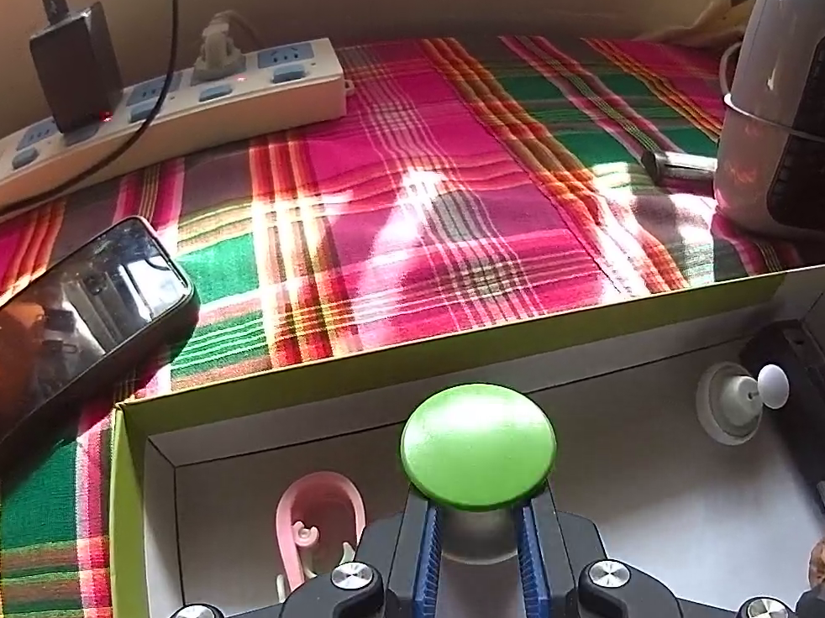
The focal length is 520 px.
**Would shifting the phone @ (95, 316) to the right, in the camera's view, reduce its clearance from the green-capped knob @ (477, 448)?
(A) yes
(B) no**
(A)

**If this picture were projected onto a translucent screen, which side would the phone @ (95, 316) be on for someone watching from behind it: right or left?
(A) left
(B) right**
(B)

